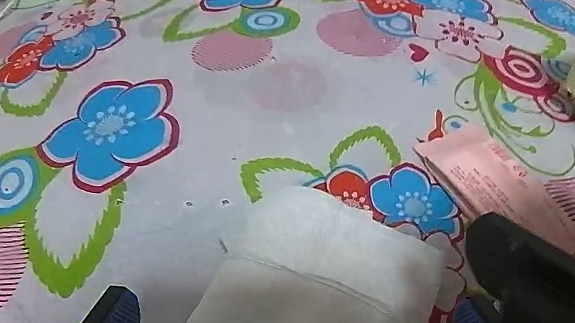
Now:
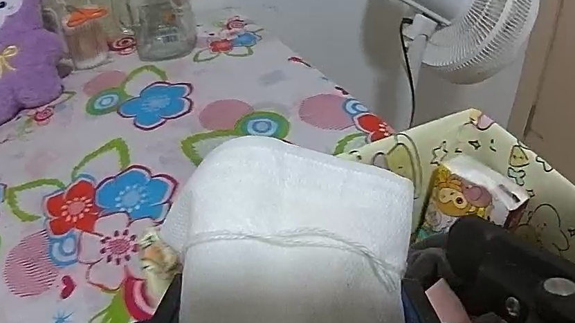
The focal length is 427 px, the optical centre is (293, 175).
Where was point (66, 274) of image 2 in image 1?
[411, 43]
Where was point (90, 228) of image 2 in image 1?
[419, 14]
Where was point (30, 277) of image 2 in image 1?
[359, 41]
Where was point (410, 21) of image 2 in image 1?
out of view
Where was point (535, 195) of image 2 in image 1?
out of view
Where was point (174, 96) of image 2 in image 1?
out of view
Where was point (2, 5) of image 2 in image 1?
out of view
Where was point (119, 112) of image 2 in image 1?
out of view
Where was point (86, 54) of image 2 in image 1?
out of view
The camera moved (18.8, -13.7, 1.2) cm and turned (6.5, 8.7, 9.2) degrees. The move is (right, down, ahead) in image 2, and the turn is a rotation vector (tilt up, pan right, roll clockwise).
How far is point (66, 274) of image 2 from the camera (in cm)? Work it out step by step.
Match in image 1: (411, 43)
Lens distortion: too large to triangulate
Depth ≈ 27.3 cm
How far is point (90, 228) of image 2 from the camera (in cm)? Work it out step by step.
Match in image 1: (419, 14)
Lens distortion: too large to triangulate
Depth ≈ 30.5 cm
